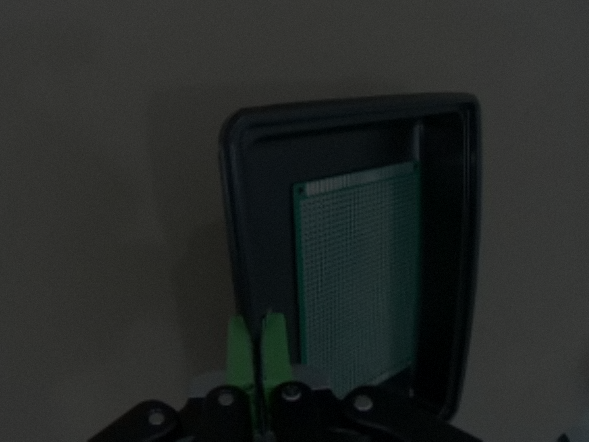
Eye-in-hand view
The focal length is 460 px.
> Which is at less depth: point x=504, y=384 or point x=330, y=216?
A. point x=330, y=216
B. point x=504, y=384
A. point x=330, y=216
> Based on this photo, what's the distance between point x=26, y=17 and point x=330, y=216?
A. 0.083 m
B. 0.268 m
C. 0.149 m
C. 0.149 m
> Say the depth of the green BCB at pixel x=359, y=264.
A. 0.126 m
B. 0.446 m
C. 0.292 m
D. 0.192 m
D. 0.192 m
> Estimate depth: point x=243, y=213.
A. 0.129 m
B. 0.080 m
A. 0.129 m
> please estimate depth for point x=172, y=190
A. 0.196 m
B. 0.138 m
A. 0.196 m
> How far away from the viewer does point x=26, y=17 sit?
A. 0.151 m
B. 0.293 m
A. 0.151 m
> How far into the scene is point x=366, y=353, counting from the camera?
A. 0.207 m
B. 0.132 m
A. 0.207 m
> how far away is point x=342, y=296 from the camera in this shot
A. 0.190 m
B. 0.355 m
A. 0.190 m
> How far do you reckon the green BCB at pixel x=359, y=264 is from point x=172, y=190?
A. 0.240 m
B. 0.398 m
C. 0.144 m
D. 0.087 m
D. 0.087 m
